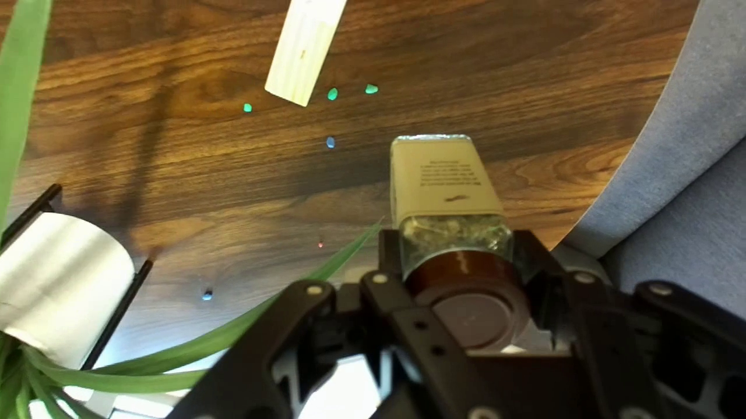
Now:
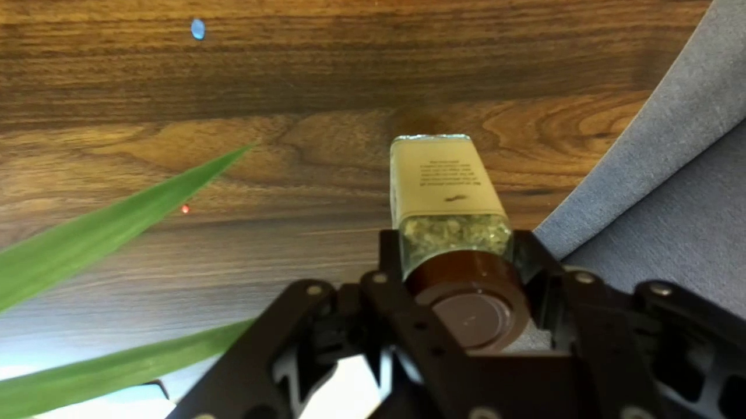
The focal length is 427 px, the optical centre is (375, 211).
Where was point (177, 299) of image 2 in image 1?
hidden
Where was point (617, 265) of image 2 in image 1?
[685, 241]
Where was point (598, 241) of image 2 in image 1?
[665, 218]
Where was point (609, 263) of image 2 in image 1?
[677, 239]
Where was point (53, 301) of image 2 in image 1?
[237, 308]
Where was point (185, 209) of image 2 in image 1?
[320, 244]
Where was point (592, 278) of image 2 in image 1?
on the gripper
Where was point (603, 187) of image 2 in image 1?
[663, 166]
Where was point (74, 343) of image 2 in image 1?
hidden
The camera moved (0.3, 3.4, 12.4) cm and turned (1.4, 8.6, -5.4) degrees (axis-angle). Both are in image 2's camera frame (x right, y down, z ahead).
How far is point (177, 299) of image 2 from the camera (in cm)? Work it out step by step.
Same point in image 1: hidden, so can't triangulate
Estimated depth ≈ 31.0 cm
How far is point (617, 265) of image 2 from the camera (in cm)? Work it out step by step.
Same point in image 1: (685, 241)
Lens distortion: small
Without the rotation = (685, 241) rotated by (-1.4, -8.6, 5.4) degrees = (593, 272)
Parallax in x = 593 - 617 = -24 px
Pixels from centre = 593 - 375 = 218 px
Depth = (focal length × move right - pixels from centre × move ahead) / parallax = (427 × 0.3 - 218 × 12.4) / (-24) = (128.1 - 2703.2) / (-24) = -2575.1 / (-24) = 107.3 cm
